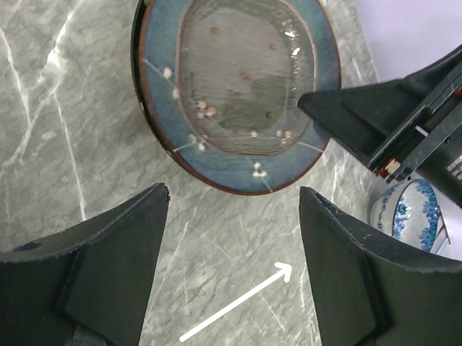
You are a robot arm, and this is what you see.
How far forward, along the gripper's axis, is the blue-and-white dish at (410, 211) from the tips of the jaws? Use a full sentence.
Ignoring sideways offset, the blue-and-white dish at (410, 211) is ahead of the fingertips along the gripper's pointing direction by 15.5 centimeters.

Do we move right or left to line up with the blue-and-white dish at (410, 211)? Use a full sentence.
To center on the blue-and-white dish at (410, 211), the arm must translate right.

